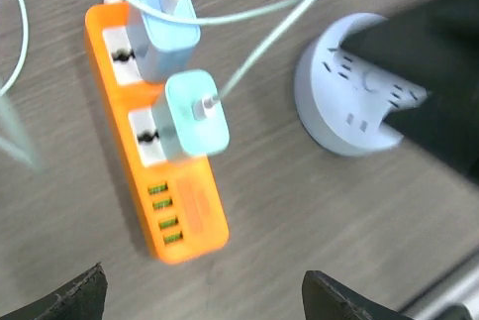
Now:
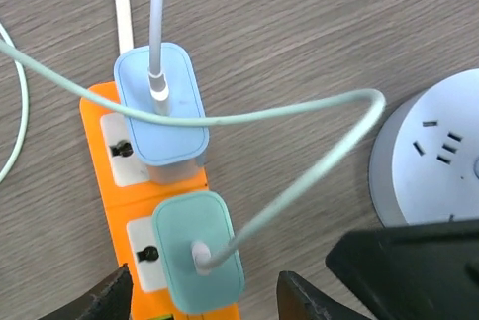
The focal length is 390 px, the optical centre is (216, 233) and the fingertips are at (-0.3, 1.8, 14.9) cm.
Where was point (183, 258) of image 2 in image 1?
[189, 112]
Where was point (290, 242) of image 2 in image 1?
[243, 140]
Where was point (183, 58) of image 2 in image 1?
out of view
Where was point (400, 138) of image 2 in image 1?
[314, 60]
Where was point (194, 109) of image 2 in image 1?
[188, 13]
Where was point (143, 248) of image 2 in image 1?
[142, 133]
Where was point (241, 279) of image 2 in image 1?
[227, 131]
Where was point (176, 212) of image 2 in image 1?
[183, 80]
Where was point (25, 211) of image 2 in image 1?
[31, 114]
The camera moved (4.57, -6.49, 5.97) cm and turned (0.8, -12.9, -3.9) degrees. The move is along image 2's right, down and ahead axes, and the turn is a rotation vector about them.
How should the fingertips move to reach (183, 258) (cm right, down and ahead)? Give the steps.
Same point in image 1: (189, 112)
Lens distortion: small
With the camera's turn undone = (189, 112) rotated by (-0.8, 12.9, 3.9) degrees = (285, 118)
Parallax in y = 118 - 258 = -140 px
Pixels from centre = 118 - 233 = -115 px
Depth = (focal length × move down - pixels from centre × move ahead) / parallax = (390 × (-6.49) - (-115) × 5.97) / (-140) = (-2531.1 - (-686.55)) / (-140) = -1844.55 / (-140) = 13.2 cm
Right of the camera = (x - centre x) × depth / focal length = (183 - 216) × 13.2 / 390 = -1.1 cm
Down from the camera = (y - centre y) × depth / focal length = (258 - 233) × 13.2 / 390 = 0.8 cm
From the fingertips = (right, down, depth) - fingertips = (-1.1, 0.8, 13.2) - (-0.3, 1.8, 14.9) = (-0.8, -1.0, -1.7) cm
Would closing now pinch that exact spot? no
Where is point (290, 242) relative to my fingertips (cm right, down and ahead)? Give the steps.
Same point in image 1: (243, 140)
Lens distortion: small
With the camera's turn undone = (243, 140) rotated by (-0.8, 12.9, 3.9) degrees = (340, 147)
Parallax in y = 147 - 242 = -95 px
Pixels from centre = 147 - 233 = -86 px
Depth = (focal length × move down - pixels from centre × move ahead) / parallax = (390 × (-6.49) - (-86) × 5.97) / (-95) = (-2531.1 - (-513.42)) / (-95) = -2017.68 / (-95) = 21.2 cm
Right of the camera = (x - centre x) × depth / focal length = (290 - 216) × 21.2 / 390 = 4.0 cm
Down from the camera = (y - centre y) × depth / focal length = (242 - 233) × 21.2 / 390 = 0.5 cm
From the fingertips = (right, down, depth) - fingertips = (4.0, 0.5, 21.2) - (-0.3, 1.8, 14.9) = (4.3, -1.3, 6.3) cm
Would closing now pinch that exact spot? no
